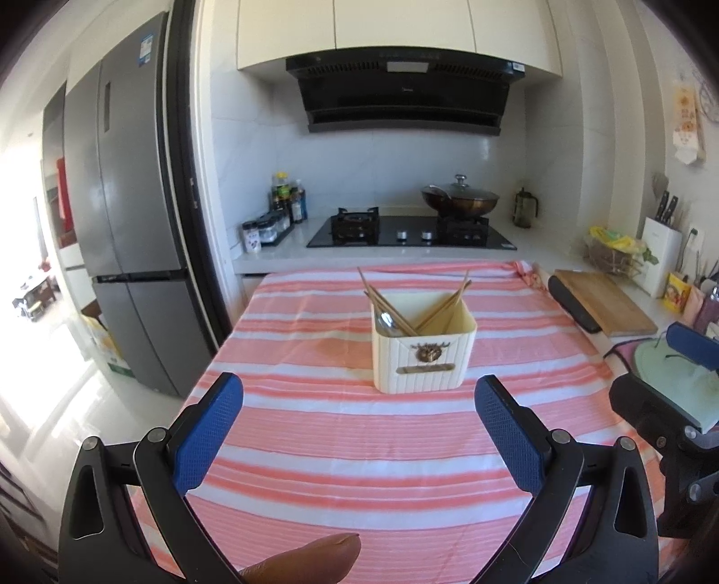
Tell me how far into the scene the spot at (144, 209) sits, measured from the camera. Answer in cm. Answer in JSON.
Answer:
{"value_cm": 75.1}
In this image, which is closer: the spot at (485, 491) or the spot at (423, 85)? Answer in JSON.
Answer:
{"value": "spot at (485, 491)"}
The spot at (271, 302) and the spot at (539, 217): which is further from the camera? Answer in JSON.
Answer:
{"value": "spot at (539, 217)"}
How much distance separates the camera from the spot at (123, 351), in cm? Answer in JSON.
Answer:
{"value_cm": 119.5}
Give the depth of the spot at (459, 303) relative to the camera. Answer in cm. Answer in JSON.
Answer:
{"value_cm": 46.4}
